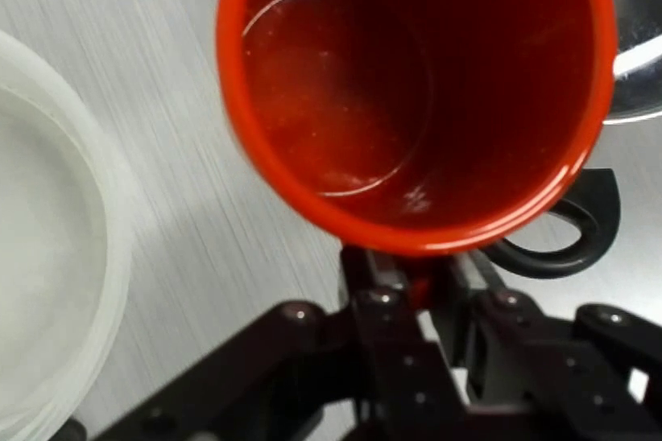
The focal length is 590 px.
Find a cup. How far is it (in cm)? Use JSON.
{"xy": [417, 26], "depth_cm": 20.3}
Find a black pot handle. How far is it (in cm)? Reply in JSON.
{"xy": [585, 207], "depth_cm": 27.8}
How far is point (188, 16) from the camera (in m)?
0.377
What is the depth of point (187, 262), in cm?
36.9
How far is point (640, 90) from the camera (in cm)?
29.3
